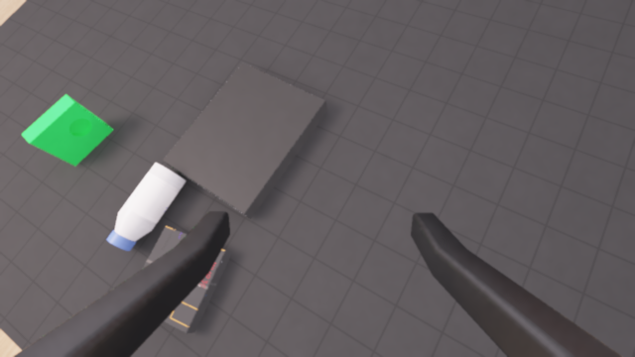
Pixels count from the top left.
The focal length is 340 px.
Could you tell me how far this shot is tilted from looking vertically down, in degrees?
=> 24
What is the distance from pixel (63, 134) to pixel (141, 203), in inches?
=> 6.7
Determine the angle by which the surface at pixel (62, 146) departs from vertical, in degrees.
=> 0
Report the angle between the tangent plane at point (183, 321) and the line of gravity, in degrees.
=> 90
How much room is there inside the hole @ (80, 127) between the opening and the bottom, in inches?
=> 0.4
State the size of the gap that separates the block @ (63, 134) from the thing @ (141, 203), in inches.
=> 5.1
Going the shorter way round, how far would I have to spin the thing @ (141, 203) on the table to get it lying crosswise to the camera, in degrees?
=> 61
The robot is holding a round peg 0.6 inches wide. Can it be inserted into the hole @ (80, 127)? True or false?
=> True
